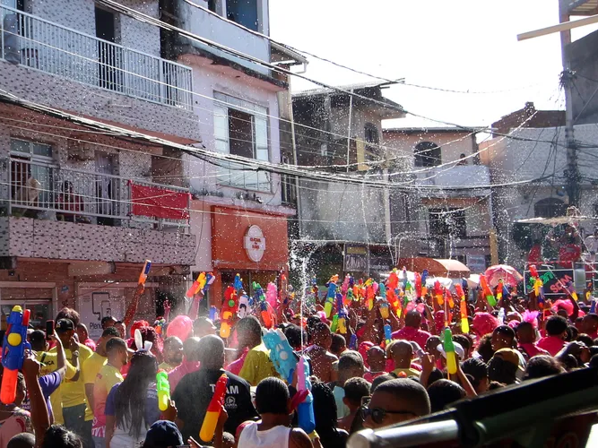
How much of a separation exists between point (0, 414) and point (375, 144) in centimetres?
2499

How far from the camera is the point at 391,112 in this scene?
2981 cm

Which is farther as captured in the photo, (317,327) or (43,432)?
(317,327)

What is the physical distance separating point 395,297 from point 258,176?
377 inches

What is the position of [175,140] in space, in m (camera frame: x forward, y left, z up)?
(17.94, 2.70, 1.83)

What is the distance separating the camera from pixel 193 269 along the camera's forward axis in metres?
19.1

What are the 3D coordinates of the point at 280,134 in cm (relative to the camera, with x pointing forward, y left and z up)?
(2447, 56, 266)

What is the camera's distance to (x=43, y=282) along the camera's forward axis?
50.3ft

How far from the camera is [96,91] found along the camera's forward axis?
50.6 ft

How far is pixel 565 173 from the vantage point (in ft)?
102

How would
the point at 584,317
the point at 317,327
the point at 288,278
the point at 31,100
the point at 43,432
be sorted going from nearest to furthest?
the point at 43,432
the point at 317,327
the point at 584,317
the point at 31,100
the point at 288,278

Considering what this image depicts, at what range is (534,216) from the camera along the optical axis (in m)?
32.7

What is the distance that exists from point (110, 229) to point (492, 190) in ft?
68.2

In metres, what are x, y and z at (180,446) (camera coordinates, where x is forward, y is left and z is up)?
(3.86, 0.56, -1.05)

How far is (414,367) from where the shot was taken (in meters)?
6.36

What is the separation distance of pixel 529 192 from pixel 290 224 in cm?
1159

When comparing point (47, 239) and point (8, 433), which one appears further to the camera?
point (47, 239)

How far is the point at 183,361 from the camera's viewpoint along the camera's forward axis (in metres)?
6.01

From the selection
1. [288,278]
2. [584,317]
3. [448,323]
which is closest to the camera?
[584,317]

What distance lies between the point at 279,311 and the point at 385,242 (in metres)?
17.3

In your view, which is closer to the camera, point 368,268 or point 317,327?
point 317,327

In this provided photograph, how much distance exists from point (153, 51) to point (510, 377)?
14498 millimetres

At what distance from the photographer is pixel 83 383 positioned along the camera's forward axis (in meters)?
6.85
